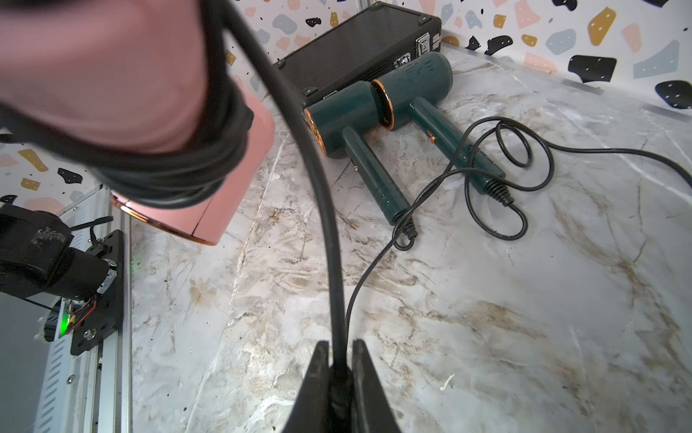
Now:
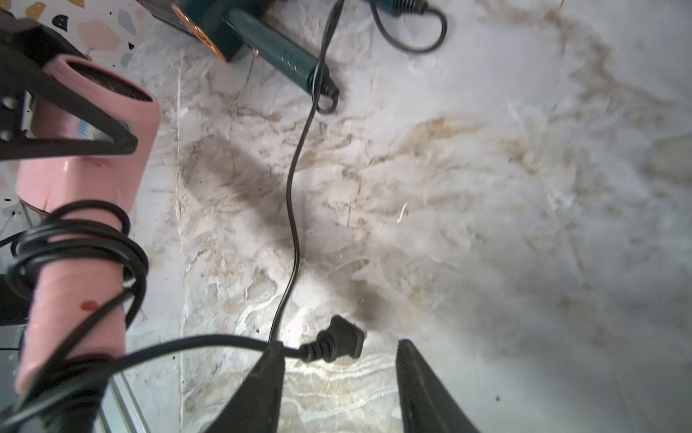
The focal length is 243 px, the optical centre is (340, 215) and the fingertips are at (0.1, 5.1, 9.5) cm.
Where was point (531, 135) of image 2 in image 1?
[588, 372]
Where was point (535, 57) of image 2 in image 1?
[603, 296]
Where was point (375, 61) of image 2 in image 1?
[454, 222]
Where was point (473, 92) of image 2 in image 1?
[539, 298]
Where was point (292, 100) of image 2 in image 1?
[371, 218]
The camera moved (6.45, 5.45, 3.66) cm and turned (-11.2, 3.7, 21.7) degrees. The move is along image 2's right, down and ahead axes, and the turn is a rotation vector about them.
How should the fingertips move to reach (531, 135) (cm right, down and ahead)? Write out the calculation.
Same point in image 1: (588, 372)
Lens distortion: small, but non-square pixels can throw off triangulation
Depth by eye: about 18.4 cm
Right of the camera: about 14.4 cm
Down from the camera: about -5.6 cm
From the fingertips = (right, down, depth) - fingertips = (14.4, -5.6, 18.4) - (0.1, 5.1, 9.5) = (14.3, -10.7, 8.9) cm
Between the fingers? no
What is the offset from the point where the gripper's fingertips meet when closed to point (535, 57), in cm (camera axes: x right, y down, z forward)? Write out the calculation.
Same point in image 1: (603, 296)
Lens distortion: small, but non-square pixels can throw off triangulation
Depth by eye: about 19.7 cm
Right of the camera: about 15.8 cm
Down from the camera: about -11.9 cm
From the fingertips = (right, down, depth) - fingertips = (15.8, -11.9, 19.7) - (0.1, 5.1, 9.5) = (15.7, -17.0, 10.2) cm
Between the fingers? no
